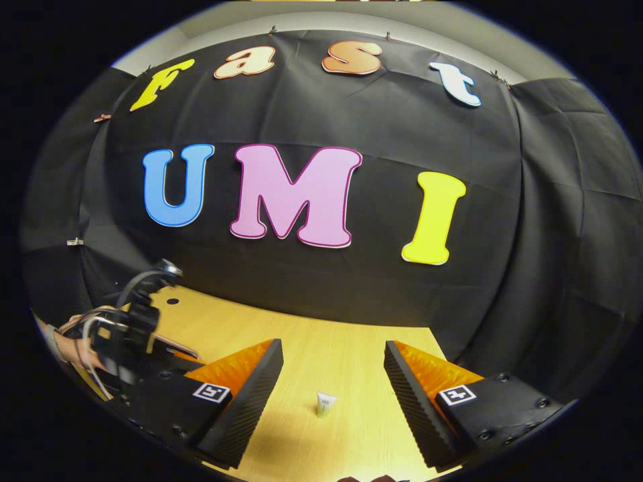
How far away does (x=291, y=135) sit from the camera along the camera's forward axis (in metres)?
0.568

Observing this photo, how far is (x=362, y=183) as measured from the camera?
1.902 feet

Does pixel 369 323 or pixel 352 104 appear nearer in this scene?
pixel 352 104

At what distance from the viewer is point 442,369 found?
82 millimetres

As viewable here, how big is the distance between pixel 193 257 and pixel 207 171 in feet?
1.162

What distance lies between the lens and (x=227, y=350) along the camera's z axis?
1.640 feet

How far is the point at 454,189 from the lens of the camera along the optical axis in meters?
0.548

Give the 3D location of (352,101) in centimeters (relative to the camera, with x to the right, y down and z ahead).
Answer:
(8.8, -49.4, 52.9)

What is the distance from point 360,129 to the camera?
547mm

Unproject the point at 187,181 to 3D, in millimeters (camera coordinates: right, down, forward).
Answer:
(-471, -236, 616)

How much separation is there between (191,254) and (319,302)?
512 millimetres

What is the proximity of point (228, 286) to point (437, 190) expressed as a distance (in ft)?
2.637

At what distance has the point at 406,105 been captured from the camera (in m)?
0.512

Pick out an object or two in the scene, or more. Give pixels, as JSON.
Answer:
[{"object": "small green-capped tube", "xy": [325, 404]}]

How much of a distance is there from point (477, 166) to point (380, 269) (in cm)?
50.8

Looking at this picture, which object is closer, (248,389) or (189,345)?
(248,389)

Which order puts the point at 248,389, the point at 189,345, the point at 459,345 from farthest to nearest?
the point at 459,345 > the point at 189,345 > the point at 248,389

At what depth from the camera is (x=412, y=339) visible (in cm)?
60.7
